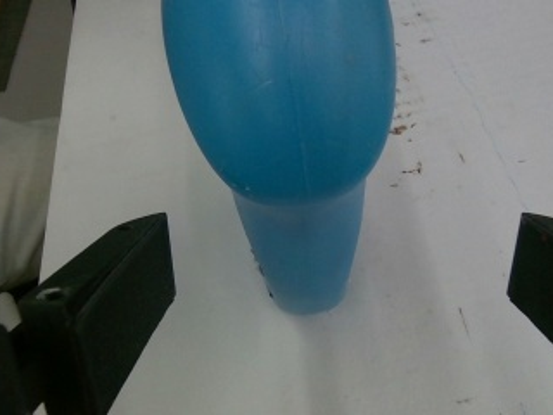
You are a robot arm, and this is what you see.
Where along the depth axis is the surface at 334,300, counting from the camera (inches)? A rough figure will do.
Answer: 7 inches from the camera.
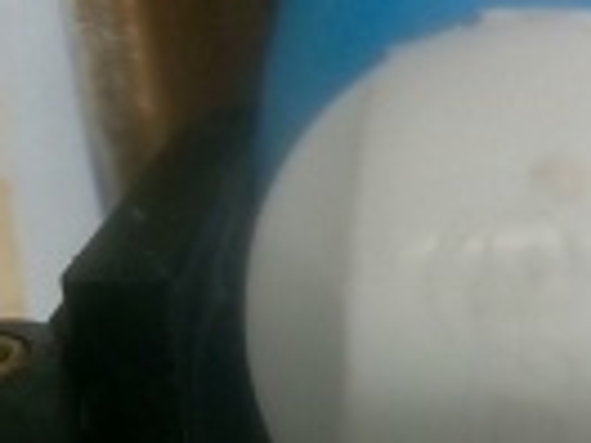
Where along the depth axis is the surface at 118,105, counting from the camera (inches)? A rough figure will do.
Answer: 3 inches from the camera.
